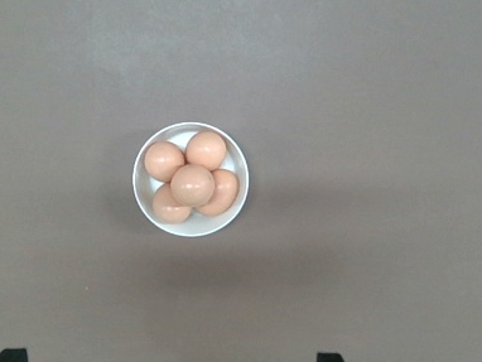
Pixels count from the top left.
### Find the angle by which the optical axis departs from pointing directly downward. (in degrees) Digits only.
10

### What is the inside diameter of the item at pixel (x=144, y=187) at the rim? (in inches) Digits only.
4.3

